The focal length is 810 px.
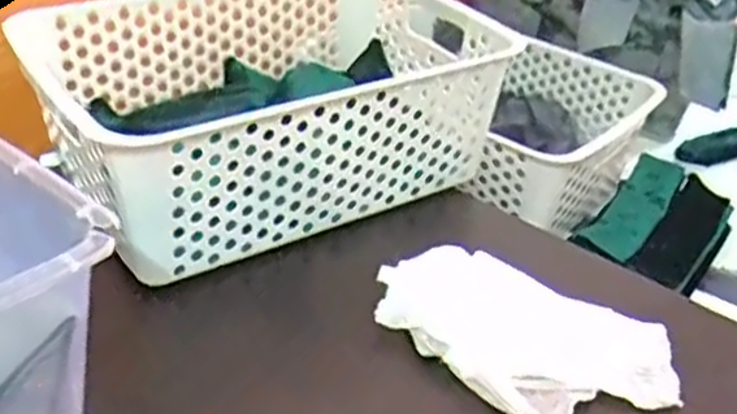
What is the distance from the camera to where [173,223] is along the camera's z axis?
46.8 centimetres

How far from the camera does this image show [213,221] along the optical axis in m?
0.485

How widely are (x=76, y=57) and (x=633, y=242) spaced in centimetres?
46.7

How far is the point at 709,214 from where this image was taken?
76.6 cm

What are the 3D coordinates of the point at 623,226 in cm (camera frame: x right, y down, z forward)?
(22.2, 1.7, 71.0)

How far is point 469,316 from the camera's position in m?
0.469

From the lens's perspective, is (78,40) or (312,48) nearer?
(78,40)

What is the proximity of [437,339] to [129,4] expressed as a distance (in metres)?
0.339

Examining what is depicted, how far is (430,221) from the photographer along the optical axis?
588mm

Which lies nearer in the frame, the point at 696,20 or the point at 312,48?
the point at 312,48

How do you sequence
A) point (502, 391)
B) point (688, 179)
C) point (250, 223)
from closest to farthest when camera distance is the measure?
point (502, 391), point (250, 223), point (688, 179)

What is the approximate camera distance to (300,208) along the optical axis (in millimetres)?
526

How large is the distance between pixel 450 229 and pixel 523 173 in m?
0.117

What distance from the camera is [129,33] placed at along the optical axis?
60.2cm

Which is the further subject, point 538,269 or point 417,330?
point 538,269

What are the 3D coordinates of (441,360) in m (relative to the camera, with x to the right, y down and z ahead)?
(0.040, 0.085, 0.452)

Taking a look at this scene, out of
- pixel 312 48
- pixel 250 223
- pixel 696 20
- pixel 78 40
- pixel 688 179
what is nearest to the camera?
pixel 250 223

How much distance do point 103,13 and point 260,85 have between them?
5.46 inches

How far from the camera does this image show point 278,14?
0.674 m

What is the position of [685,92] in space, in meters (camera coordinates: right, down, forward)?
(0.334, -0.121, 0.856)

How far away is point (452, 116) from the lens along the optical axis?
56.4 cm

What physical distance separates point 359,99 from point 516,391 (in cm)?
19.7

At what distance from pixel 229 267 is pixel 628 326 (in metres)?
0.251
